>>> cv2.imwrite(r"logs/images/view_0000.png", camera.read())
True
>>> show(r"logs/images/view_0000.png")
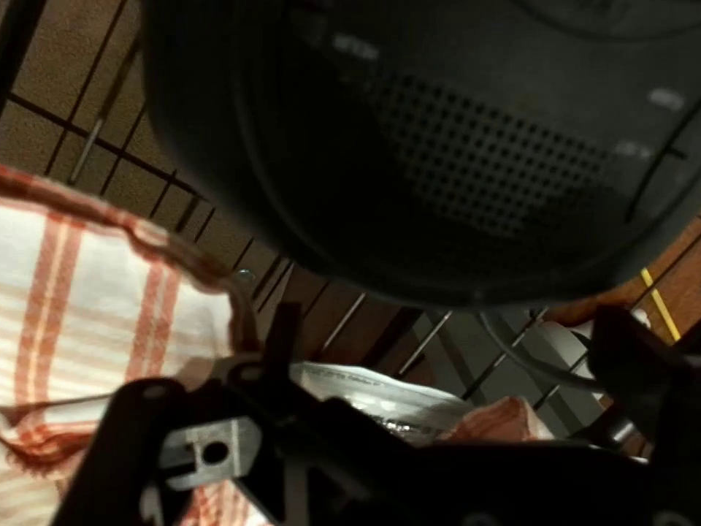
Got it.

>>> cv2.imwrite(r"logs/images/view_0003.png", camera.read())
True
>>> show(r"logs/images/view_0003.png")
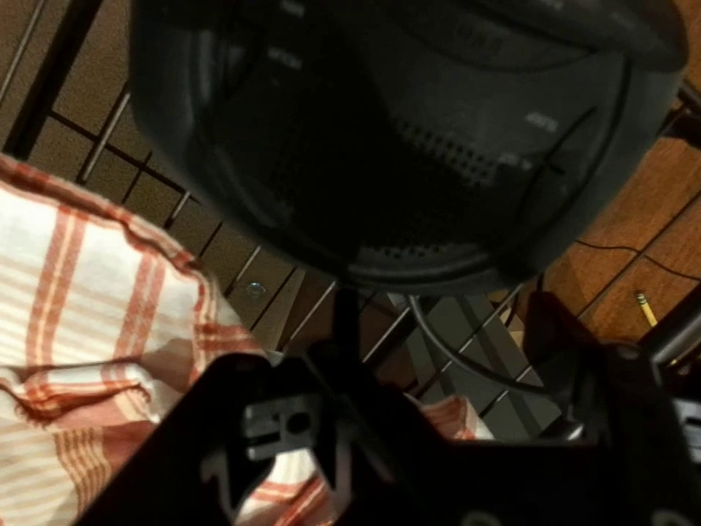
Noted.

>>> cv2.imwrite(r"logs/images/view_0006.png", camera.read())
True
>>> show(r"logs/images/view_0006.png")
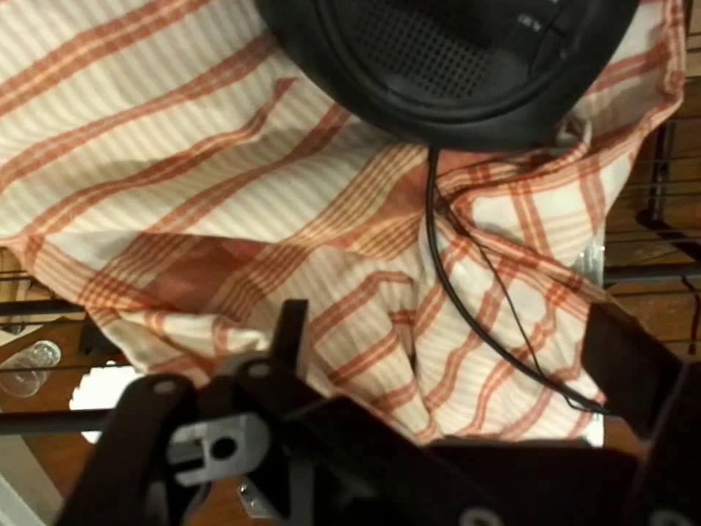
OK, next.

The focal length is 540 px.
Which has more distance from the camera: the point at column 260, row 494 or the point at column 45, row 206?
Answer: The point at column 45, row 206
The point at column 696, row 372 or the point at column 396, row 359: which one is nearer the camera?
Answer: The point at column 696, row 372
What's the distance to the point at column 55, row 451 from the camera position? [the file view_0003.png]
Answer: 200mm
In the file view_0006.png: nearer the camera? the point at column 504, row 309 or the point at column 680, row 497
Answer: The point at column 680, row 497
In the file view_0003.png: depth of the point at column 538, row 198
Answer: 136mm
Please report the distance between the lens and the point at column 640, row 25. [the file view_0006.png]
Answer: 228mm
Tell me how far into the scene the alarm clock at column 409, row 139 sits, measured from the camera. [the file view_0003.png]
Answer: 127mm
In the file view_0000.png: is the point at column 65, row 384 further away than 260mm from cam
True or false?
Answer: False
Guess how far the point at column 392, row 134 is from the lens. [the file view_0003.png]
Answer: 126mm
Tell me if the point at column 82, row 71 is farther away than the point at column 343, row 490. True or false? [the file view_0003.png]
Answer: True
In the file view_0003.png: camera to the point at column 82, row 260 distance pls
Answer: 175mm
